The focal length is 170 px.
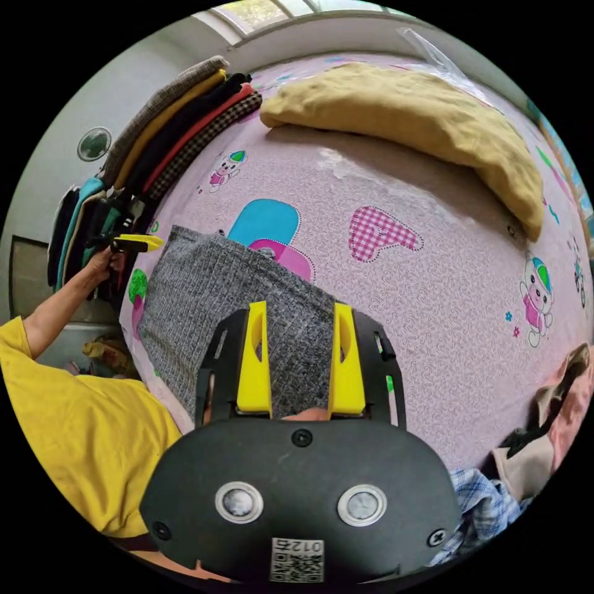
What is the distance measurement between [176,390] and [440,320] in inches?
21.90

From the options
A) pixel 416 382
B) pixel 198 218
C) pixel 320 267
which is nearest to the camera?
pixel 416 382

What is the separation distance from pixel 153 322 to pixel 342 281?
47.9cm

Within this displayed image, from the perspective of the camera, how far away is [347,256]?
0.25 metres

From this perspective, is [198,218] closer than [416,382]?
No

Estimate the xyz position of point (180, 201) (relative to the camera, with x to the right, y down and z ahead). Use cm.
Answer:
(-39.2, -34.0, 44.7)

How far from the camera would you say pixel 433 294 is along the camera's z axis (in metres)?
0.20

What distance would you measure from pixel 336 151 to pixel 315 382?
428 mm

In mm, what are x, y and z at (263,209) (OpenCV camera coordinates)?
(-69, -188, 318)

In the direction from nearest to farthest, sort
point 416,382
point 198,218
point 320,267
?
point 416,382 → point 320,267 → point 198,218

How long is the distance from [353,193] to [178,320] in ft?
1.42

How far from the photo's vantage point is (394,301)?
0.22m

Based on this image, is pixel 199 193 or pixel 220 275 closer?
pixel 220 275

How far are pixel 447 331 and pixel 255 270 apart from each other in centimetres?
29.5

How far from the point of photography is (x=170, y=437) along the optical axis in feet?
1.00

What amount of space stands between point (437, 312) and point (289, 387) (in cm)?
23.1

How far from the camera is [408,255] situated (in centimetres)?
22.0

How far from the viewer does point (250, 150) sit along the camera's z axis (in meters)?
0.37

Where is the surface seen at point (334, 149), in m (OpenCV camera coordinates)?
(0.078, -0.325, 0.279)

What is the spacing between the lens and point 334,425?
0.05 metres

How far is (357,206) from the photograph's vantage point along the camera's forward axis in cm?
25.4

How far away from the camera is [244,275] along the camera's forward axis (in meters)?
0.27

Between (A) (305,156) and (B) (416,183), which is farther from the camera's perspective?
(A) (305,156)
